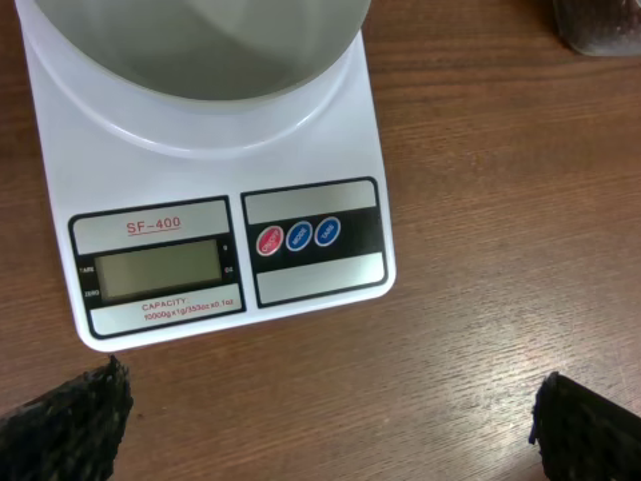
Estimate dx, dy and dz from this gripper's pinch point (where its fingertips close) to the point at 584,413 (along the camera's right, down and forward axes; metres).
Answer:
(0.046, -0.001, -0.017)

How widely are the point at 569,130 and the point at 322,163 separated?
176 millimetres

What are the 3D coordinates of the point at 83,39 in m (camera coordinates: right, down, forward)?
(-0.086, -0.073, 0.160)

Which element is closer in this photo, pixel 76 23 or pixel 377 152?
pixel 76 23

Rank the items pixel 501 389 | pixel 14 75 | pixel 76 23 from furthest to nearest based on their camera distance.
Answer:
1. pixel 501 389
2. pixel 14 75
3. pixel 76 23

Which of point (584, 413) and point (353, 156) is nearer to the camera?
point (584, 413)

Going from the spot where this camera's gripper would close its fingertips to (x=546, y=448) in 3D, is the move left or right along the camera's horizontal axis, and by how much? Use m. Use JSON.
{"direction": "right", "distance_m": 0.047}

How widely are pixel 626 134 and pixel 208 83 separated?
0.28m

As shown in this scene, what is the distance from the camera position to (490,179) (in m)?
0.26

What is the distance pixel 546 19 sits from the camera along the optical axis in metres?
0.28

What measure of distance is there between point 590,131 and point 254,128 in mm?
227

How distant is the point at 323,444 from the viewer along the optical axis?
9.05 inches

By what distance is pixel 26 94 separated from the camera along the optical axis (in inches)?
8.22

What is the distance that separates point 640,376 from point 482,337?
0.12 metres

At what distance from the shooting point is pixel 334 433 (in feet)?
0.76

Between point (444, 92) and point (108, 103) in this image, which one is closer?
point (108, 103)

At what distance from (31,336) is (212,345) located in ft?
0.27

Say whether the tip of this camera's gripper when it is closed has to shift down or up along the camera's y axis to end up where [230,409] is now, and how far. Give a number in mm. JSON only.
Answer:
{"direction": "down", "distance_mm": 52}

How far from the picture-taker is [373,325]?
0.785 feet

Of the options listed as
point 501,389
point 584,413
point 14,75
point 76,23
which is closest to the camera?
point 584,413

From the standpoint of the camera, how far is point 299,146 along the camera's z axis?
211 millimetres

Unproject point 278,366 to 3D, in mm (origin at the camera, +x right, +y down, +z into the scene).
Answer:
(-22, 66, 227)

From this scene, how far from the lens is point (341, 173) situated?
217 millimetres

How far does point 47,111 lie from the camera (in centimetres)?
18.8

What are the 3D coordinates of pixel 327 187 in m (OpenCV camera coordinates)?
(0.004, -0.026, 0.215)

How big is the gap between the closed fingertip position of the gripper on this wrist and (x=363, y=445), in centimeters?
16.1
